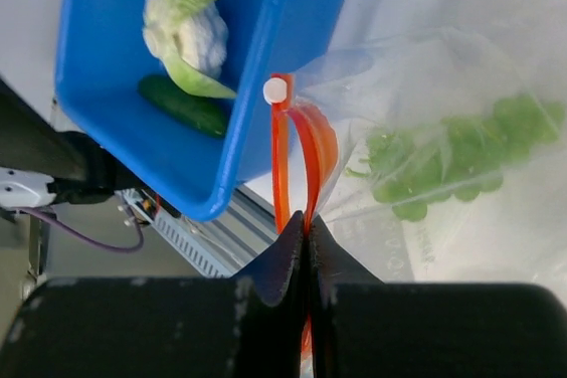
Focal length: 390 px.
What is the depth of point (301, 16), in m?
0.32
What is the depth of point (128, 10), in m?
0.48
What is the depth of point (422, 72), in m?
0.35
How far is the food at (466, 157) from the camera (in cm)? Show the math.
Real size: about 15.9 cm
Edges: (371, 180), (558, 136)
Size in the image = sqrt((558 - 371)^2 + (180 - 136)^2) = 192 px
Depth = focal length * real size / size in the image = 390 * 15.9 / 192 = 32.3 cm
